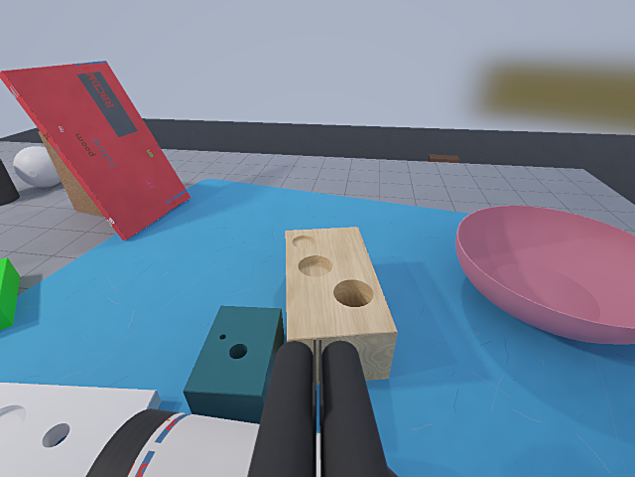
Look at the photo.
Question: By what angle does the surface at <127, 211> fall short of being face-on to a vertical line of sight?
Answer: 65°

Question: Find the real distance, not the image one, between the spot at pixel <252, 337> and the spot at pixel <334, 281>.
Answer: 6.7 cm

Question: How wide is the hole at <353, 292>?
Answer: 2.7 cm

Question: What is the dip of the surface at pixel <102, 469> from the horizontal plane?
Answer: 6°

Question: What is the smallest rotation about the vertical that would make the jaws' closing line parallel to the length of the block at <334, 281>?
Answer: 85°

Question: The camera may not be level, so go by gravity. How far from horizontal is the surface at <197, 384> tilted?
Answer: 0°

